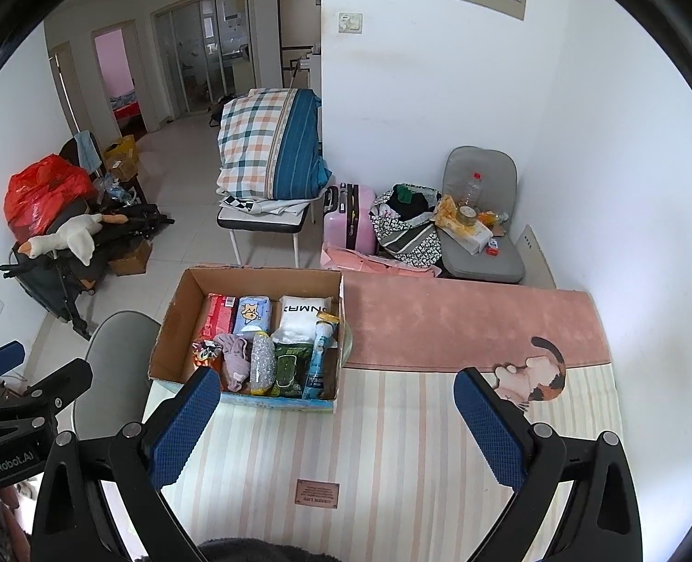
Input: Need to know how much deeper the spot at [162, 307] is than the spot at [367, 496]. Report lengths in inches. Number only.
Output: 40.9
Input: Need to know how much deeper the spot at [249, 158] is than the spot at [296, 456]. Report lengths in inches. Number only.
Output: 28.6
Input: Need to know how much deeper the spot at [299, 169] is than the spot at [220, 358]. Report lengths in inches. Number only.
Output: 26.1
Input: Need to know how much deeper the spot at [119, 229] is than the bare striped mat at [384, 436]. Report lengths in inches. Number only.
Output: 38.5
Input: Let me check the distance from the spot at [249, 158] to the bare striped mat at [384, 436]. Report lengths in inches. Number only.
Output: 47.8
